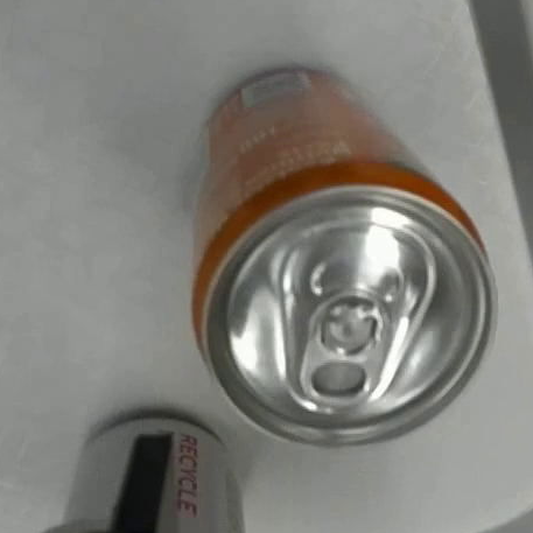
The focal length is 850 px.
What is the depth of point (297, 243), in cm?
15.3
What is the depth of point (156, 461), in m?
0.144
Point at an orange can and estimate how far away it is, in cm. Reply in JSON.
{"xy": [343, 274], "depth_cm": 15.5}
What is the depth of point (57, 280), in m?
0.258
